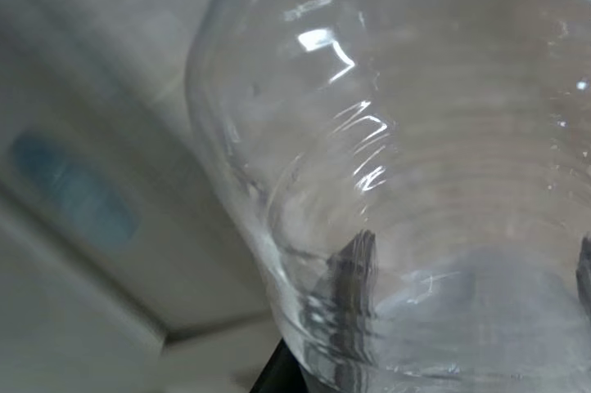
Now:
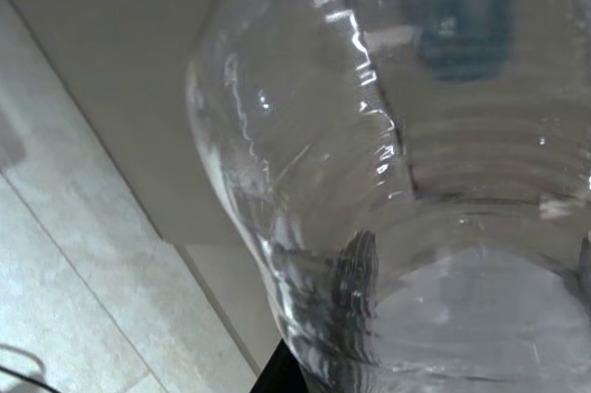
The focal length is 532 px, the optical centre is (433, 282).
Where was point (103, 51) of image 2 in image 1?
out of view
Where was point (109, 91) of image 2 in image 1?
out of view
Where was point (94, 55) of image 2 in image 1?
out of view
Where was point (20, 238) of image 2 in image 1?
out of view
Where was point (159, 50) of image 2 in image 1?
out of view
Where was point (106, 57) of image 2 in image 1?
out of view
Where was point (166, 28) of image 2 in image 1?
out of view
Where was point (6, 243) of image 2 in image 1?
out of view
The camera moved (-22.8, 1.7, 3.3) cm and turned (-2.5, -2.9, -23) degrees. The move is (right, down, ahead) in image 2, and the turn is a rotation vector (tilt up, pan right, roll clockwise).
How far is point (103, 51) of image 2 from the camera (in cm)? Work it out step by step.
Match in image 1: out of view, so can't triangulate
Estimated depth ≈ 57.5 cm
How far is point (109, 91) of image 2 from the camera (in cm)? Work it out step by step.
Match in image 1: out of view, so can't triangulate
Estimated depth ≈ 61.7 cm
